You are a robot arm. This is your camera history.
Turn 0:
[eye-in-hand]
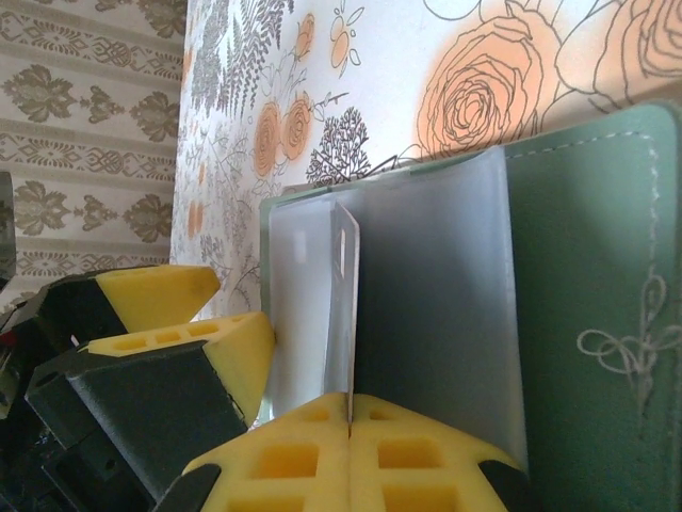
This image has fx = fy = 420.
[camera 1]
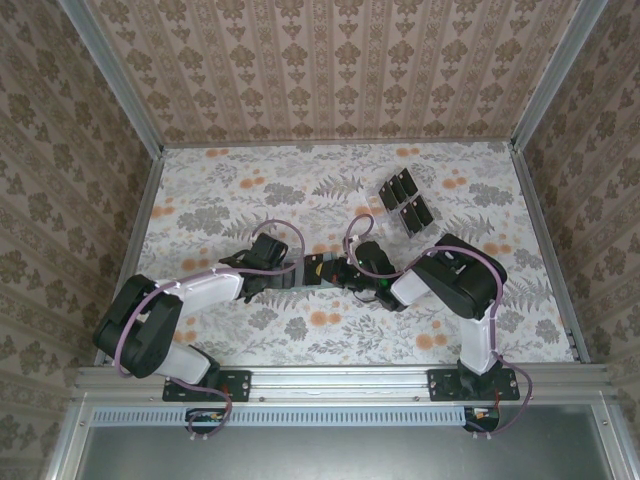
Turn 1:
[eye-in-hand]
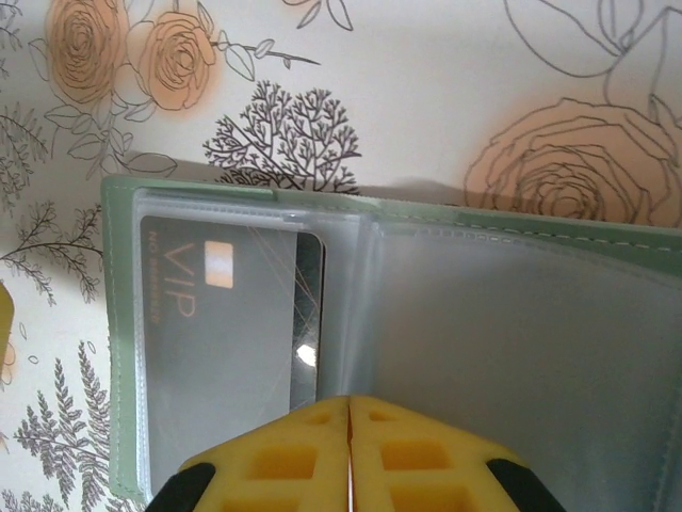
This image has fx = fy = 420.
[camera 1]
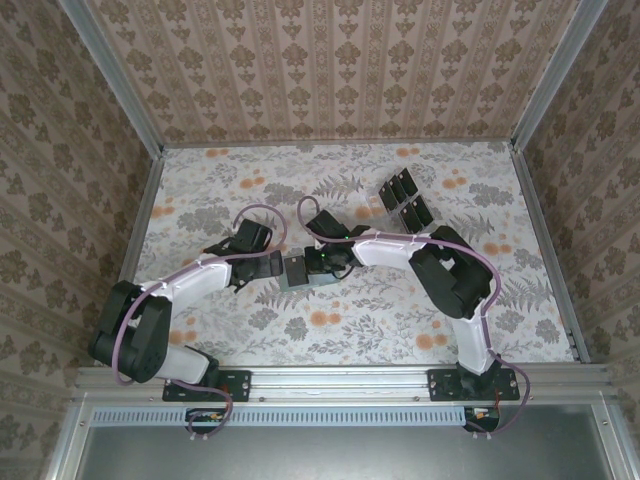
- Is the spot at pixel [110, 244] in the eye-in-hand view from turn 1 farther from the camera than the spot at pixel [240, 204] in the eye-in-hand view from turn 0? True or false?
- false
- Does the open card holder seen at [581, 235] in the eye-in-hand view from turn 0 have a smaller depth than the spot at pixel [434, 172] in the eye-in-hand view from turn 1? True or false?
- true
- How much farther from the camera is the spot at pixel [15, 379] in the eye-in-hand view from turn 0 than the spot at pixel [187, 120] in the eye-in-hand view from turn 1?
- 3.2 cm
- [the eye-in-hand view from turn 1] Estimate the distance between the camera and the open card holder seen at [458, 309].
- 8.7 cm
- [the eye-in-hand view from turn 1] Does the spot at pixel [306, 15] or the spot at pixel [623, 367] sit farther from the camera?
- the spot at pixel [306, 15]
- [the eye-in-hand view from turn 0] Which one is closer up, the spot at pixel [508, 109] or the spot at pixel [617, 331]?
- the spot at pixel [617, 331]
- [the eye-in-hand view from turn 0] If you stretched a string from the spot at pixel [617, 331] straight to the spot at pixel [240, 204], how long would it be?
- 22.5 cm
